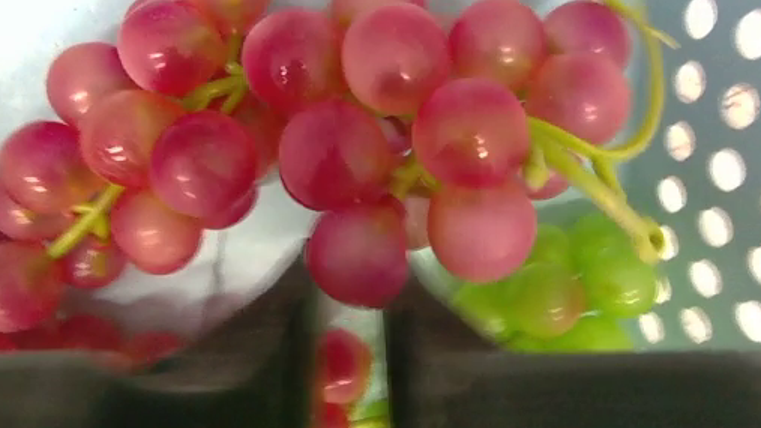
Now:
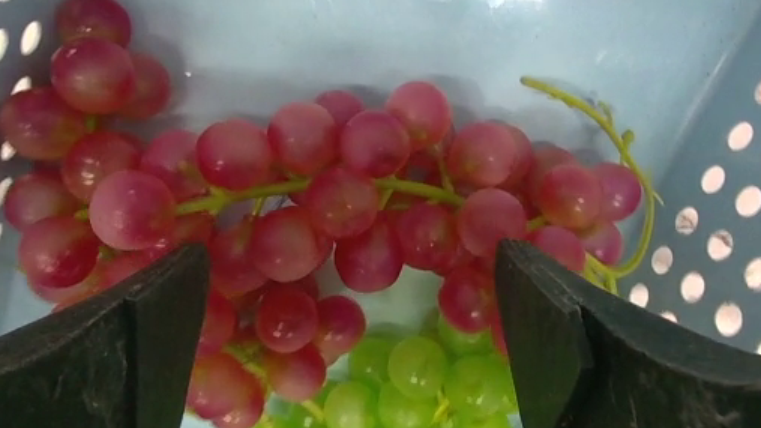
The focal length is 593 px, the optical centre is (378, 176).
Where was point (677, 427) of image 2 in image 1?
on the gripper
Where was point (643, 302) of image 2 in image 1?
[669, 197]
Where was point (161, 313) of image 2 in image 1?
on the gripper
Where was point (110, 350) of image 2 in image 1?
on the gripper
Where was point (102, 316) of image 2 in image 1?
on the gripper
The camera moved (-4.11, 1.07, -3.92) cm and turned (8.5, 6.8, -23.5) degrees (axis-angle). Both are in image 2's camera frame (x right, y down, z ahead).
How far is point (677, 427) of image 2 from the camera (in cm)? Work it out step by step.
In image 1: it moves with the camera, so can't triangulate
Depth by eye ~ 6.2 cm
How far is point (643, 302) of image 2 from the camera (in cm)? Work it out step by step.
In image 1: (669, 197)
Lens distortion: small
Without the rotation = (669, 197) rotated by (-8.5, -6.8, 23.5) degrees = (546, 380)
Parallax in x = 546 - 643 = -97 px
Pixels from centre = 546 - 378 = 168 px
Depth = (focal length * move right - pixels from centre * move ahead) / parallax = (593 * (-4.11) - 168 * (-3.92)) / (-97) = (-2437.23 - (-658.56)) / (-97) = -1778.67 / (-97) = 18.3 cm
